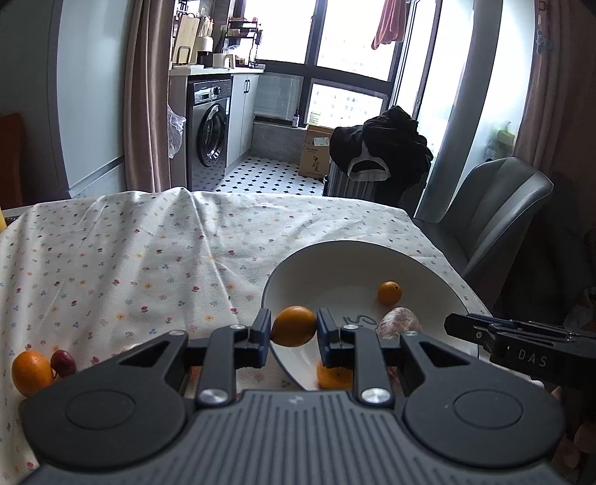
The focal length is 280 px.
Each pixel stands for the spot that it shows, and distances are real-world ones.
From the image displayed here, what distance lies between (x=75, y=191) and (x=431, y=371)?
105.1 cm

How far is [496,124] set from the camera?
0.91 metres

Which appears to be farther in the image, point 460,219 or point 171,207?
point 460,219

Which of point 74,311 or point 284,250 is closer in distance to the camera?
point 74,311

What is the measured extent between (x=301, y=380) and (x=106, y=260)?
25.6 centimetres

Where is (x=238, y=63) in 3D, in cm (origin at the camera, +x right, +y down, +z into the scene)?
(-51.6, -167.2, 206.9)

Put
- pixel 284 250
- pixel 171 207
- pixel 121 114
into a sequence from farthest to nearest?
pixel 121 114, pixel 171 207, pixel 284 250

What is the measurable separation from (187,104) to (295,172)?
1.32 meters

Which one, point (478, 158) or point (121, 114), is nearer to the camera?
point (121, 114)

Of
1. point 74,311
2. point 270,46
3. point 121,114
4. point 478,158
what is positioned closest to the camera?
point 74,311

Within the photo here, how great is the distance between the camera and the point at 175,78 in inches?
46.23

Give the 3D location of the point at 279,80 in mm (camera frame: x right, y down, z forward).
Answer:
(-150, -1658, 2366)

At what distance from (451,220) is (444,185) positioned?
168 mm

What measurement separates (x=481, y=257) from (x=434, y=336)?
27.62 inches

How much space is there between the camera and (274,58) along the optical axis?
226.0 centimetres

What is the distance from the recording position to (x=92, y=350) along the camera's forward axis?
0.18 meters

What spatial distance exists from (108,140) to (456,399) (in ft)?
3.82

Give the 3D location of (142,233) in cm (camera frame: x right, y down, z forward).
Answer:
(-19.3, -1.9, 31.3)

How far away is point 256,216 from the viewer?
1.315 feet

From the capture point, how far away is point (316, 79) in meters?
2.31

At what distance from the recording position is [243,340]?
0.345 feet

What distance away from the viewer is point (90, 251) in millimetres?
279

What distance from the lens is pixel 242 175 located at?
7.494 feet
